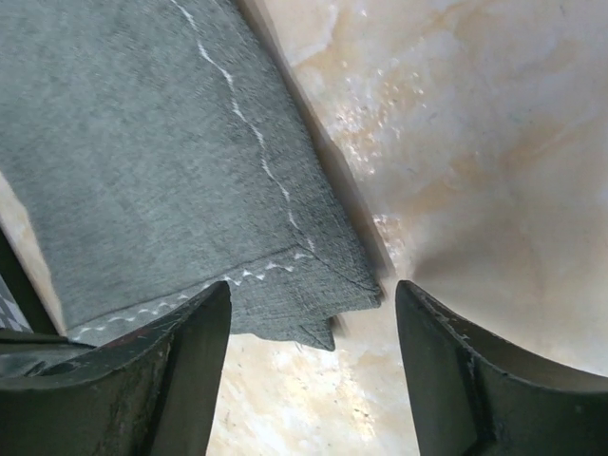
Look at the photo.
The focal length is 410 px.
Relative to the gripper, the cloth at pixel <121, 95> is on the left.
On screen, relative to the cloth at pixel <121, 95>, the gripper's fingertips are lower.
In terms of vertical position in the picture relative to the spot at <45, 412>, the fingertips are further up.
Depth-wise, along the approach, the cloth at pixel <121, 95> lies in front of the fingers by 0.102 meters.
